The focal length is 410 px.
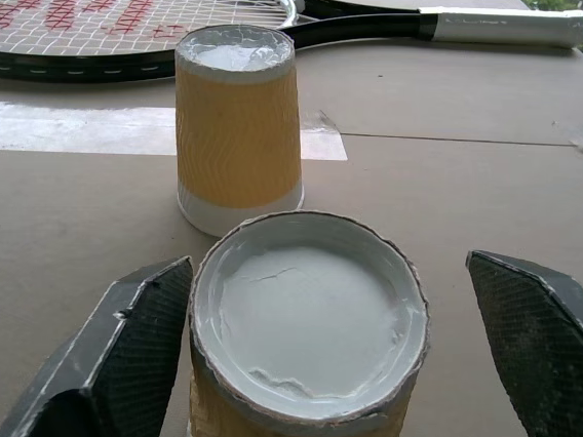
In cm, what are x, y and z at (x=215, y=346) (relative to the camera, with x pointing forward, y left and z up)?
(7.4, 1.4, -2.3)

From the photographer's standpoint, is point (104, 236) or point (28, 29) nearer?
point (104, 236)

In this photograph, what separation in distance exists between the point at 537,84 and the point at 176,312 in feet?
1.273

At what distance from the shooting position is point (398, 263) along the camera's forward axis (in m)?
0.085

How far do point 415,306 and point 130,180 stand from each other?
0.204 meters

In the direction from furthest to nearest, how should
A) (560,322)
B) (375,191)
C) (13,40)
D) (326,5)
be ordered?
(326,5) → (13,40) → (375,191) → (560,322)

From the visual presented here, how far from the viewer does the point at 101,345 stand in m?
0.062

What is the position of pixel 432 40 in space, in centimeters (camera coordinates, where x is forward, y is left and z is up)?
(41.5, -14.5, 18.4)

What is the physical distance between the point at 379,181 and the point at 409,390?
183mm

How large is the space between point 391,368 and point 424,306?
0.55 inches

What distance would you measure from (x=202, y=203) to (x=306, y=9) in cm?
32.2

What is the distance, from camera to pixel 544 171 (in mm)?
260

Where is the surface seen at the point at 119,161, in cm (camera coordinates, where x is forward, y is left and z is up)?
(25.0, 10.7, 3.5)

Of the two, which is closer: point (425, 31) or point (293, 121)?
point (293, 121)

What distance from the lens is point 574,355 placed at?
64 millimetres

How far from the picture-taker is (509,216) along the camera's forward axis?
22.7 centimetres

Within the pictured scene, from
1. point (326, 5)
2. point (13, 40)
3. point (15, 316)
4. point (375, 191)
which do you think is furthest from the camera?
point (326, 5)

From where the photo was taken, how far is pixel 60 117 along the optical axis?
28.2 centimetres

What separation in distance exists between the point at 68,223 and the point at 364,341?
0.191 metres

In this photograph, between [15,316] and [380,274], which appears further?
[15,316]

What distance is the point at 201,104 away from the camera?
0.174 meters

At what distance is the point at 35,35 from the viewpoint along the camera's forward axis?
0.347 metres

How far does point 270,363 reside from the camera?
72 millimetres
